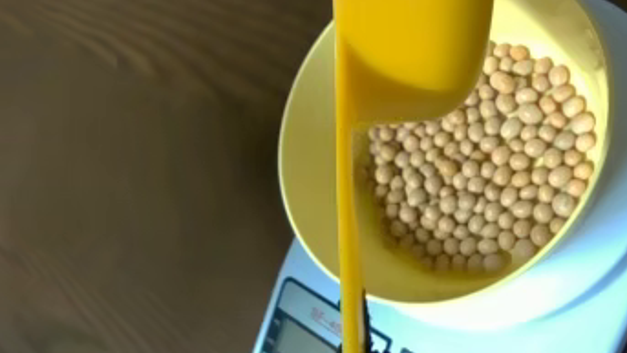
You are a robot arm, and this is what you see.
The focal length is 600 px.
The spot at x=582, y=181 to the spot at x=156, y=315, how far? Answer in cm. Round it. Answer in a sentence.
I get 28 centimeters.

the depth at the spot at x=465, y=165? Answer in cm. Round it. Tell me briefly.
21 centimeters.

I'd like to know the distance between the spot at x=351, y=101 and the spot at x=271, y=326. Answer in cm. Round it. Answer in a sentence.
That's roughly 19 centimeters.

